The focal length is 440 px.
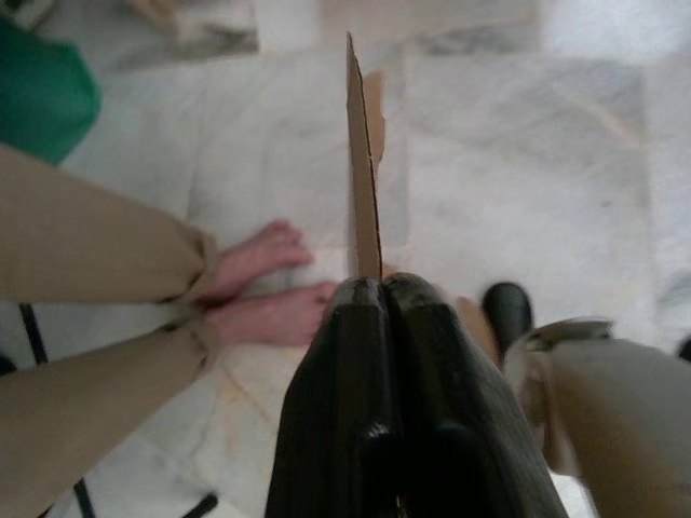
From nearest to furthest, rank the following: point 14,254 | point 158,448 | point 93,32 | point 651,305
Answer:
point 14,254
point 651,305
point 158,448
point 93,32

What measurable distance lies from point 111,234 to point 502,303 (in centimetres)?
49.2

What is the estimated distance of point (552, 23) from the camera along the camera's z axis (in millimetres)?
642

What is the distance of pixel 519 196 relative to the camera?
627mm

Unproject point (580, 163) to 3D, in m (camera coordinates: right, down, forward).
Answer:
(0.330, -0.135, 0.613)

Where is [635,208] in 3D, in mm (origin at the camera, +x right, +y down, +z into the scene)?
(395, -68, 591)

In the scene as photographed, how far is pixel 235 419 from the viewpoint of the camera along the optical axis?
717mm

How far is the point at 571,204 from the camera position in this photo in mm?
610

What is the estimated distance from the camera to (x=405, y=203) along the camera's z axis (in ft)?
2.174

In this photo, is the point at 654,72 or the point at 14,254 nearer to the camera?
the point at 14,254

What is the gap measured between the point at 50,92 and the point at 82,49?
0.130 m

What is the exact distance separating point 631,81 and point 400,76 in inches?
12.97

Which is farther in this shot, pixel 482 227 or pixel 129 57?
pixel 129 57

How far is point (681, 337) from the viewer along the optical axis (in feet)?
1.861

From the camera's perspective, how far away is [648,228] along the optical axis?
58.5 centimetres

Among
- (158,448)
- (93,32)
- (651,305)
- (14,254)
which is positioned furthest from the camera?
(93,32)

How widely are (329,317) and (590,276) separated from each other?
0.621 metres

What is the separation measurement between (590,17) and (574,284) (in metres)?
0.393

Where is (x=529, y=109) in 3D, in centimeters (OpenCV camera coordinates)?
(26.8, -22.0, 63.6)

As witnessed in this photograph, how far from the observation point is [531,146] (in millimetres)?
630

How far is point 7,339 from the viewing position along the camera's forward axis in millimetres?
844

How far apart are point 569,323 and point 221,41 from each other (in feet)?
2.453
